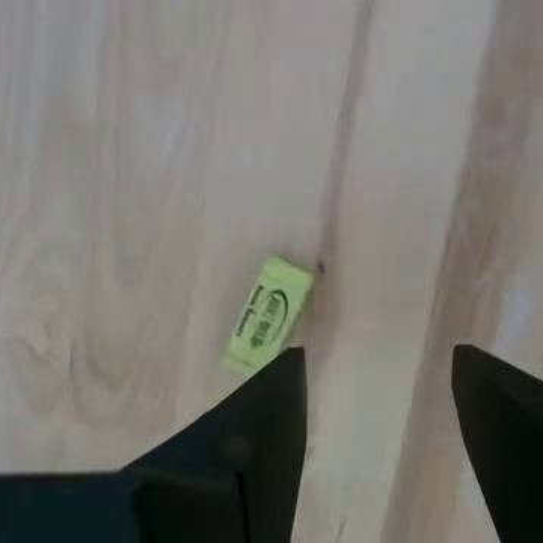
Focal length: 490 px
From the image, estimate how long the yellow eraser at x=278, y=293 really is. (Unit: millimetres) 45
Hey, how wide's the yellow eraser at x=278, y=293? (Unit: millimetres) 18
what depth is the yellow eraser at x=278, y=293 at
(Unit: millimetres) 179
